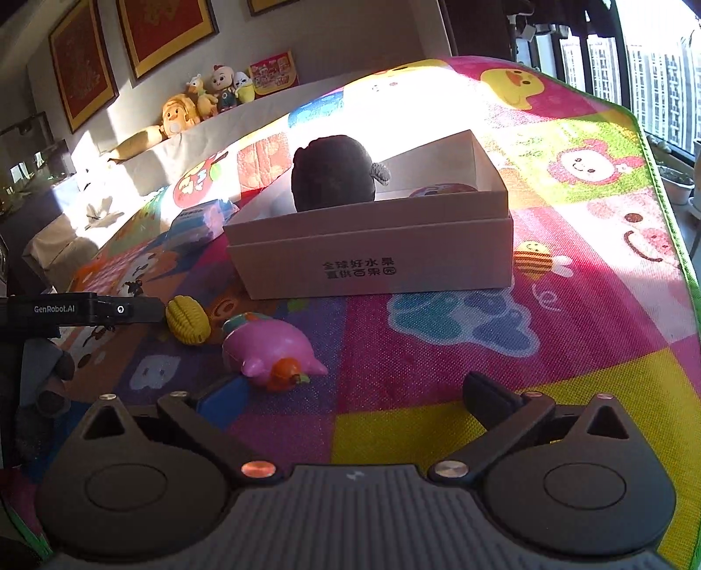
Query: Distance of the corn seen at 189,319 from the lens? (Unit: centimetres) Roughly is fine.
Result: 22
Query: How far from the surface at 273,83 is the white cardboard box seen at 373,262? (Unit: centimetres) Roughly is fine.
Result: 168
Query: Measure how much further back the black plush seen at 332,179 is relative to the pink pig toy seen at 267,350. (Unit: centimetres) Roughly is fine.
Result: 11
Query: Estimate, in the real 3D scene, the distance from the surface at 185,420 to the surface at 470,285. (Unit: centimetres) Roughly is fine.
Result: 18
